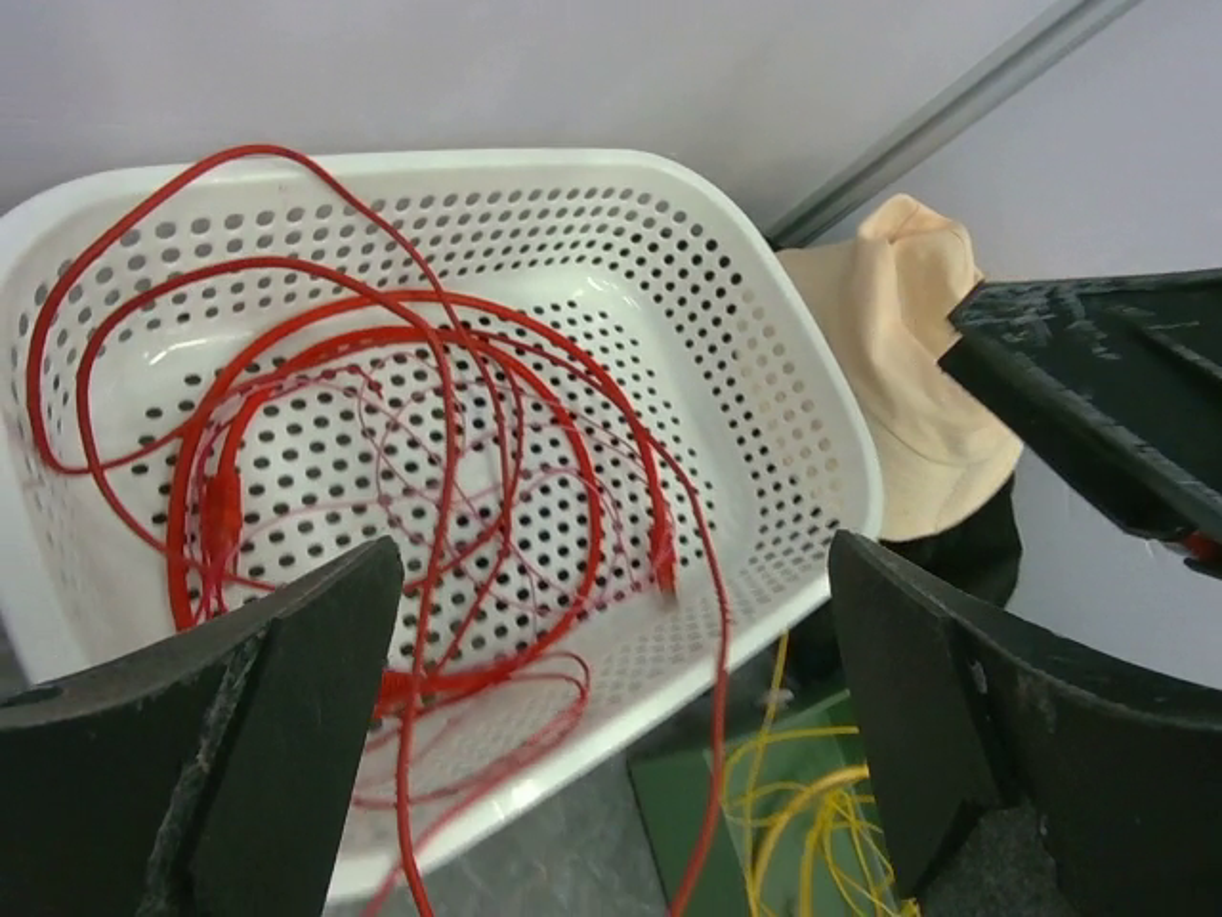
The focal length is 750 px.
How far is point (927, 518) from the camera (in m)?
0.49
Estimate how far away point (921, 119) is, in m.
0.59
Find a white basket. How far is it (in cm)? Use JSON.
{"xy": [617, 247], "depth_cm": 43.0}
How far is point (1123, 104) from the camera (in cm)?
52.6
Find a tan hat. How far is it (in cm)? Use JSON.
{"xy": [881, 291], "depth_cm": 45.4}
